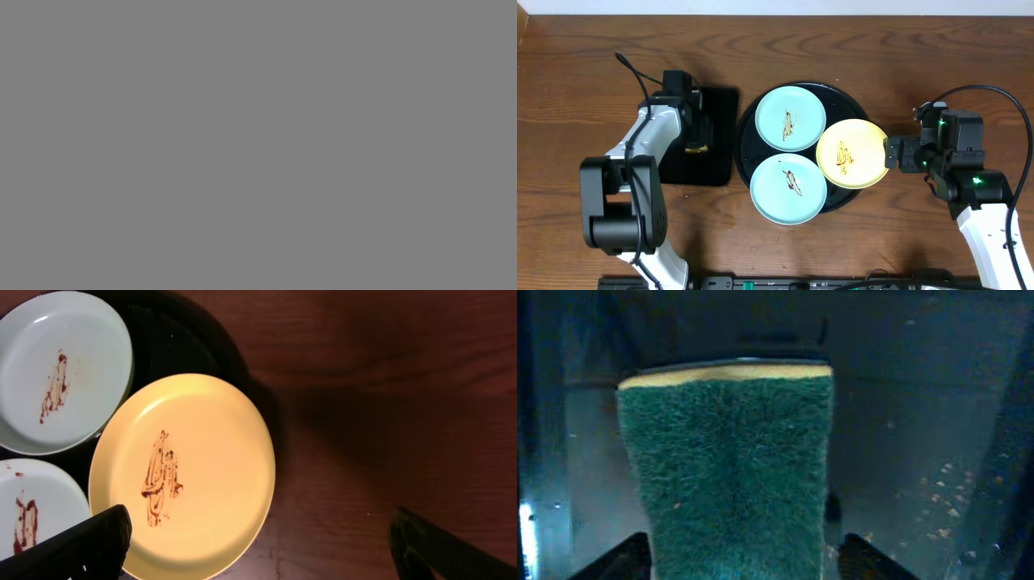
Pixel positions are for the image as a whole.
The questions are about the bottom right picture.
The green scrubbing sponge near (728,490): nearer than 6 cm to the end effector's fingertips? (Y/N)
Y
